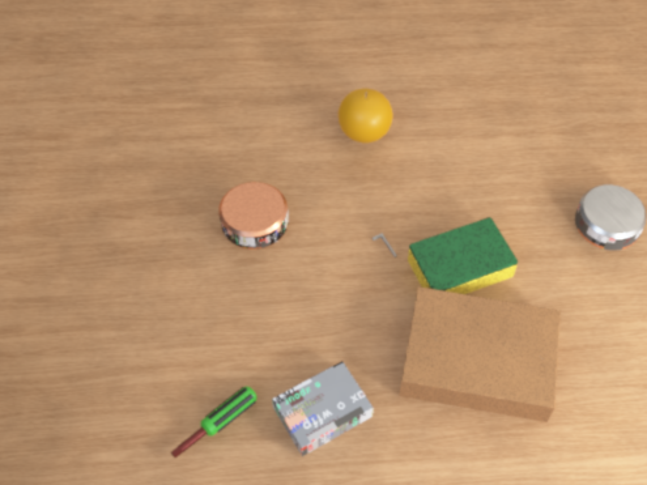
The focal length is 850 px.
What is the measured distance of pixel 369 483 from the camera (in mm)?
895

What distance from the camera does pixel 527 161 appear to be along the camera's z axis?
1140mm

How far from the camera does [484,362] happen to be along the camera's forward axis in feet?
3.040

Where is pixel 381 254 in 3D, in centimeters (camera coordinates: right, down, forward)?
(7.2, 1.5, 105.8)

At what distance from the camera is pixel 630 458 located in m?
0.903

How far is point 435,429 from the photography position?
36.50 inches

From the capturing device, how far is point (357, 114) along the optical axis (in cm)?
111.0

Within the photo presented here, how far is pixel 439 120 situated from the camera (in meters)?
1.183

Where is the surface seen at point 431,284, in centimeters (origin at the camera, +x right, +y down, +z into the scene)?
(12.8, 4.9, 99.2)

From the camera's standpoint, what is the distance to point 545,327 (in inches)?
37.39

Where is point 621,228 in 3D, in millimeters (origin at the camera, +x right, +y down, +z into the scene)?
(370, -18, 1033)

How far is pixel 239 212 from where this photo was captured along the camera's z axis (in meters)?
1.055
